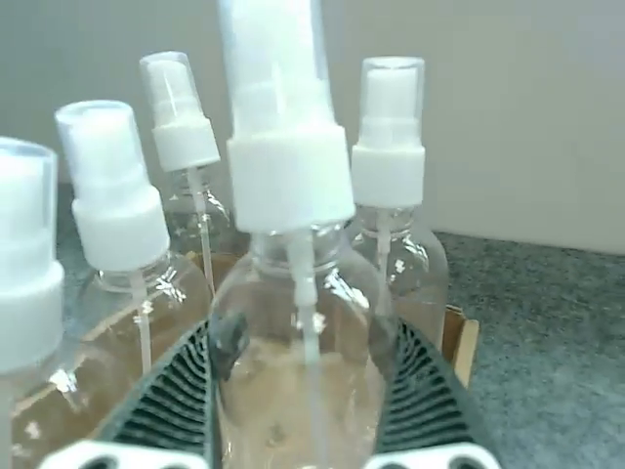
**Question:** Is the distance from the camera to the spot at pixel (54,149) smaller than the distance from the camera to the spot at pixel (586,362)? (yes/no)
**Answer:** No.

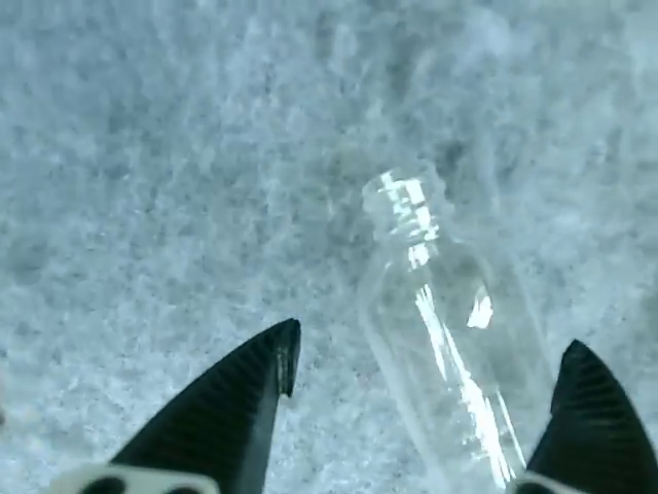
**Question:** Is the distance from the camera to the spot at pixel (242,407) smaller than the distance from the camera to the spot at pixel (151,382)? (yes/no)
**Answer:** Yes.

